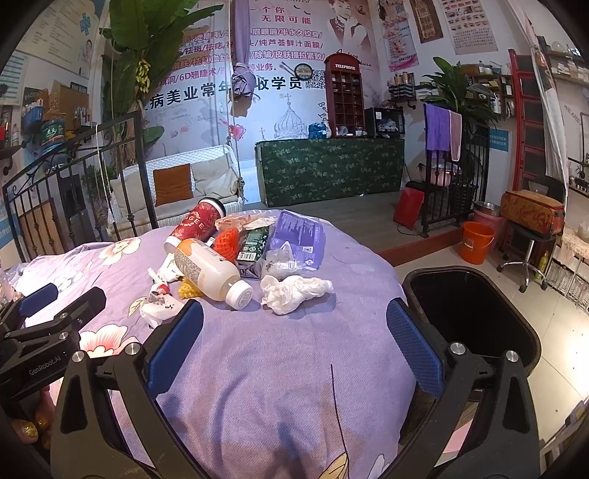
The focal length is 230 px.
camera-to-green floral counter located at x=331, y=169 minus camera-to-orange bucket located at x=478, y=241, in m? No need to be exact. 1.2 m
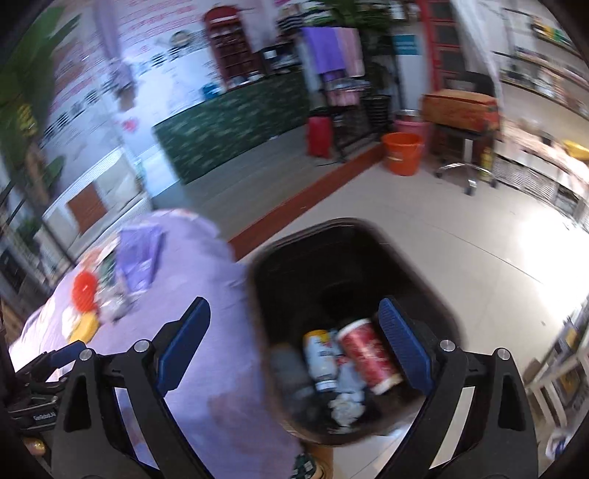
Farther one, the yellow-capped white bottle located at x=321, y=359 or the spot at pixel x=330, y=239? the yellow-capped white bottle located at x=321, y=359
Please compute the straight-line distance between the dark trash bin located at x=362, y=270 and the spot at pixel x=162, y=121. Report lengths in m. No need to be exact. 2.3 m
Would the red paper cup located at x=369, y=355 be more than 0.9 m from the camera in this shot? no
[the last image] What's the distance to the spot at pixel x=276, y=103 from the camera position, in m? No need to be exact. 2.3 m
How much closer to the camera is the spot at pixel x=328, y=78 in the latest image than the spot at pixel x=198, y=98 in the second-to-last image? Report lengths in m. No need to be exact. 1.0 m
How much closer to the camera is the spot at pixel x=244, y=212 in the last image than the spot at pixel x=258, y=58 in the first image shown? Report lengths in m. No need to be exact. 0.8 m
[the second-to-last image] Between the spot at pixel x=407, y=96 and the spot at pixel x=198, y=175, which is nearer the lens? the spot at pixel x=198, y=175
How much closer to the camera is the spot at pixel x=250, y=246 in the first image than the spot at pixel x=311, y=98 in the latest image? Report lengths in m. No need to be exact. 2.1 m
